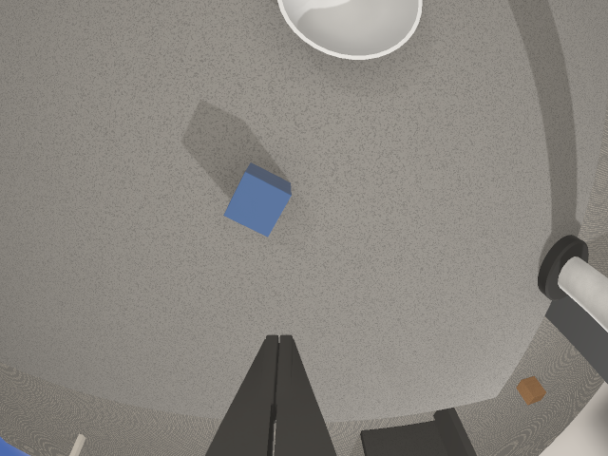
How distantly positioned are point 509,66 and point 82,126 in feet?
1.311

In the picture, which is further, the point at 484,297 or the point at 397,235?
the point at 484,297

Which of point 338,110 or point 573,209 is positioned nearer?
point 338,110

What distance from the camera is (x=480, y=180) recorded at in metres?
0.260

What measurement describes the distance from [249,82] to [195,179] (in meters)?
0.091

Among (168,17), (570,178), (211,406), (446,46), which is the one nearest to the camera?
(168,17)

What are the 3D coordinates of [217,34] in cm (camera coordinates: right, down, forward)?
(-6.8, -15.1, 20.2)

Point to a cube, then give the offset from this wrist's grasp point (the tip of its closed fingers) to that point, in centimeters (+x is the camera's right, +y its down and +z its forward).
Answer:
(258, 199), offset (-2.2, -7.1, 9.0)

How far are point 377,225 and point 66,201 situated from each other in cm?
30.5

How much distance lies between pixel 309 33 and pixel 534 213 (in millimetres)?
295

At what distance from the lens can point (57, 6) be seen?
168 millimetres

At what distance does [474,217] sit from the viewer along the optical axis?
0.275 m

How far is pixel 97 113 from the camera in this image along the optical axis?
215 millimetres

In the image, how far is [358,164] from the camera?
9.82 inches

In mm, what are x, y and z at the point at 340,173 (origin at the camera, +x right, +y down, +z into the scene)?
(30, -45, 251)

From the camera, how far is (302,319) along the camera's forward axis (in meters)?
0.307

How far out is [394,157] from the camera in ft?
0.815

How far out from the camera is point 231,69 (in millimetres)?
214
